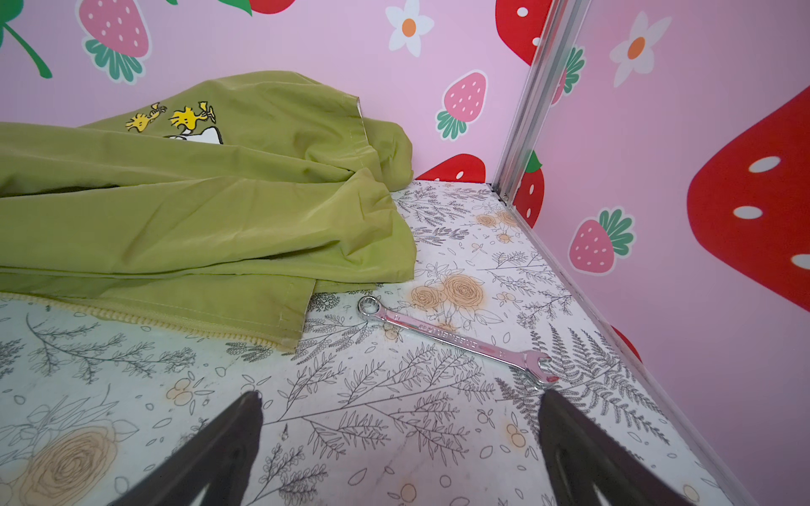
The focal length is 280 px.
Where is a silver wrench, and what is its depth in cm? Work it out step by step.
Position in the image: (452, 340)
Edges: (363, 297), (558, 378)
Span in pixels = √((558 - 363)² + (378 - 297)²) = 211 px
True span ≈ 17.0 cm
Distance from the camera = focal length · true span / span in pixels = 280 · 17.0 / 211 = 22.6 cm
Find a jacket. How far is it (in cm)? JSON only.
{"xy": [197, 209], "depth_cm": 22.6}
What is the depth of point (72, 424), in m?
0.162
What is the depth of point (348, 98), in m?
0.338
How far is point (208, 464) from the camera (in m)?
0.070
